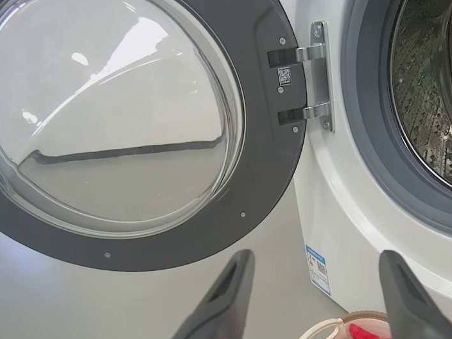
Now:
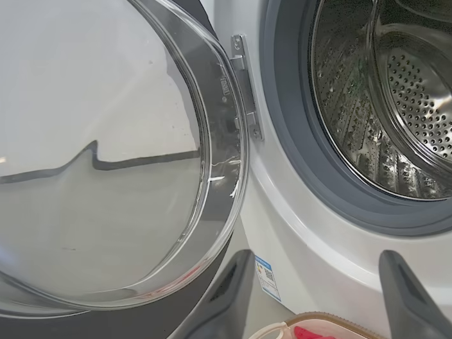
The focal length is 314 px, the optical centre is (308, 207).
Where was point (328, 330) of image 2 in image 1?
[385, 331]
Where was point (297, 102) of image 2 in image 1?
[372, 93]
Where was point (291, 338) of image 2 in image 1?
[346, 336]
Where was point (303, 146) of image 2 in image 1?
[375, 139]
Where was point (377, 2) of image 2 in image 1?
out of view
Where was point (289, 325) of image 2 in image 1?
[345, 322]
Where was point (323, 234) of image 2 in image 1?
[388, 232]
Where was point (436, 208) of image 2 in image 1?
out of view
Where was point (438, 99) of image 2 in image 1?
out of view
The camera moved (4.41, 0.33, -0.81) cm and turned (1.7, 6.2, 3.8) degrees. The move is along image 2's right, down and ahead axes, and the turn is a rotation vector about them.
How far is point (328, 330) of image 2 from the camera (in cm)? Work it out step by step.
Match in image 1: (385, 331)
Lens distortion: small
With the camera's turn undone = (385, 331) rotated by (-1.7, -6.2, -3.8) degrees = (359, 335)
Shift in x = 359 - 328 = 31 px
Pixels from centre = 359 - 308 = 51 px
Depth = (focal length · move right - pixels from centre · move ahead) / shift = (314 · 4.41 - 51 · (-0.81)) / 31 = (1384.74 - (-41.31)) / 31 = 1426.05 / 31 = 46.0 cm
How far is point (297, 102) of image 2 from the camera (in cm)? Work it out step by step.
Match in image 1: (372, 93)
Lens distortion: small
With the camera's turn undone = (372, 93) rotated by (-1.7, -6.2, -3.8) degrees = (330, 102)
Shift in x = 330 - 297 = 33 px
Pixels from centre = 330 - 308 = 22 px
Depth = (focal length · move right - pixels from centre · move ahead) / shift = (314 · 4.41 - 22 · (-0.81)) / 33 = (1384.74 - (-17.82)) / 33 = 1402.56 / 33 = 42.5 cm
